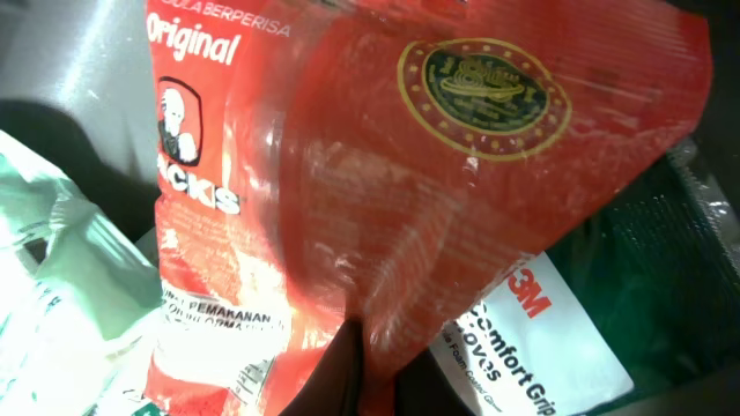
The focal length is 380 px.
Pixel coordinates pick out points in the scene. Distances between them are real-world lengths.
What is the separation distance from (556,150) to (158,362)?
0.119 m

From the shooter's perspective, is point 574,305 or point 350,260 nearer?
point 350,260

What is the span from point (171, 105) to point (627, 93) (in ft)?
0.311

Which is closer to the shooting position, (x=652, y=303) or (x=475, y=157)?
(x=475, y=157)

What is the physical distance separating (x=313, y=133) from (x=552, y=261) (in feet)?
0.259

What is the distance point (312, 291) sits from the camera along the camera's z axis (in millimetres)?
89

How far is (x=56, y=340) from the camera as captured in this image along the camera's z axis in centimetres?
10.3

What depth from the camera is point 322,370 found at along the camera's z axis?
0.224 ft

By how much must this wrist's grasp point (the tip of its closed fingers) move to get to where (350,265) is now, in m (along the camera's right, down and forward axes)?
(-0.004, -0.021, -0.012)

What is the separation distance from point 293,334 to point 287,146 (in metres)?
0.051

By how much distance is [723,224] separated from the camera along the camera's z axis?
98mm

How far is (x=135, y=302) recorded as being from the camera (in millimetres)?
107

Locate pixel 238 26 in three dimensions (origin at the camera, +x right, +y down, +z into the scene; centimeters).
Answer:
(-2.6, -3.6, 7.3)

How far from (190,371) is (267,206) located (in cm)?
6.3

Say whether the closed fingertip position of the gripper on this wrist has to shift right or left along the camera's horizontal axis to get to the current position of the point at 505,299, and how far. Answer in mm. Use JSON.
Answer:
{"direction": "right", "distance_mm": 40}

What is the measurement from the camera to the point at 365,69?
0.239ft

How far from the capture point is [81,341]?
0.102m

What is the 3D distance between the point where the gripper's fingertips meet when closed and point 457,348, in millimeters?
33

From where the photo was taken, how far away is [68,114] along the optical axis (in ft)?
0.390

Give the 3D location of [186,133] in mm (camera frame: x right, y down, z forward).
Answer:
(-39, -16, 78)

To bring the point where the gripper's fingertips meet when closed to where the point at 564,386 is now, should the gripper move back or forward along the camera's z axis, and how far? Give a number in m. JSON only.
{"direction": "forward", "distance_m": 0.022}

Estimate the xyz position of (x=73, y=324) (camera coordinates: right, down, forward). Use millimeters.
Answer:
(-82, 32, 102)

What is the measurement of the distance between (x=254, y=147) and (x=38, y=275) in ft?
0.262

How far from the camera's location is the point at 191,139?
0.257 ft
